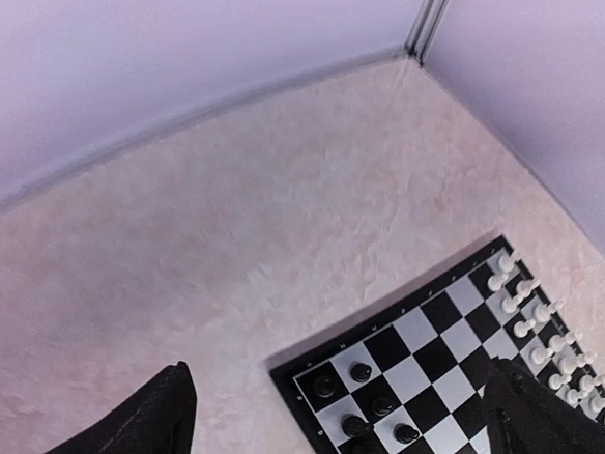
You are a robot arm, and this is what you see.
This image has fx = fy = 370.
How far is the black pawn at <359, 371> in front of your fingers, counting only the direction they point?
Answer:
About 12.1 cm
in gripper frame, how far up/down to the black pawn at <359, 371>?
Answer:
Down: 14.7 cm
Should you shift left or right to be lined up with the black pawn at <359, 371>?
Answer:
Right
